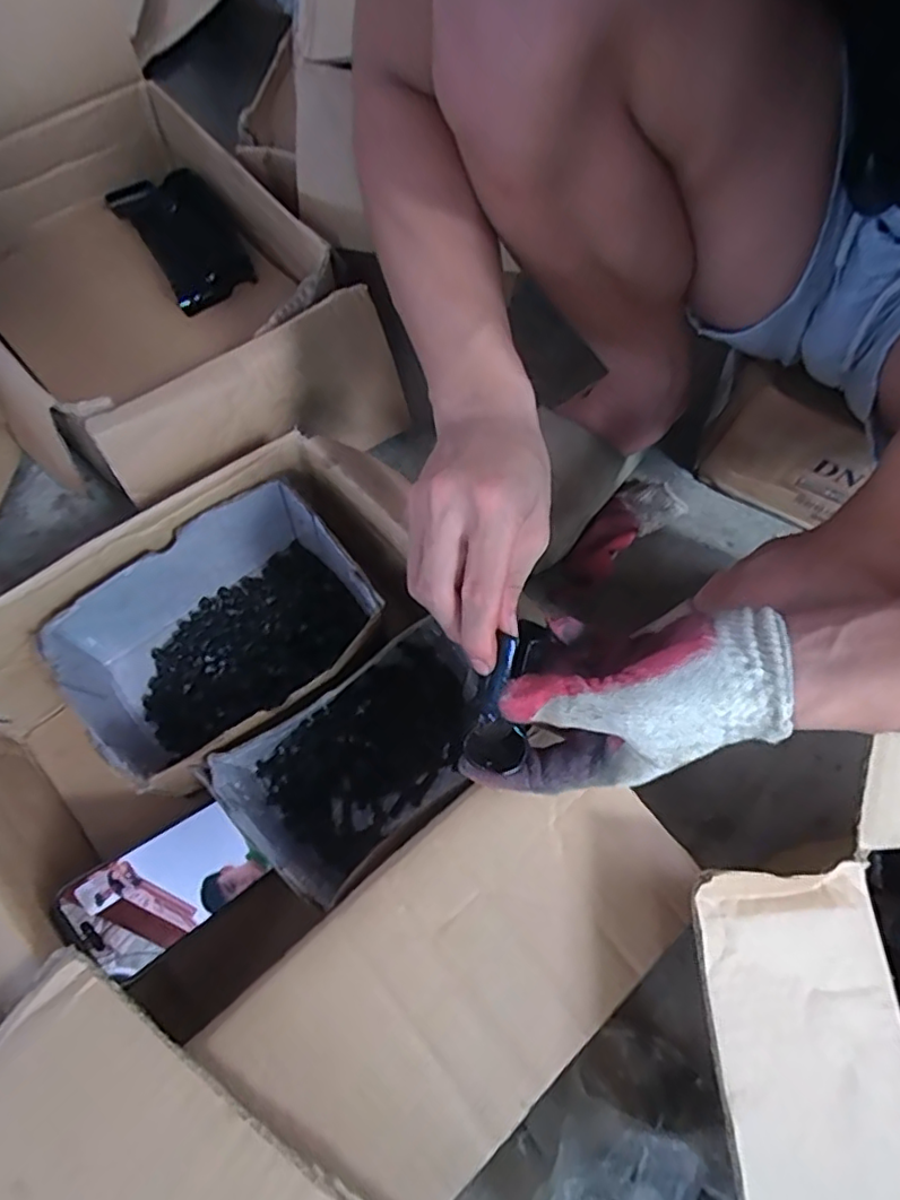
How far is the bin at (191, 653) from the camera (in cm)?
48.7
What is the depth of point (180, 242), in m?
0.651
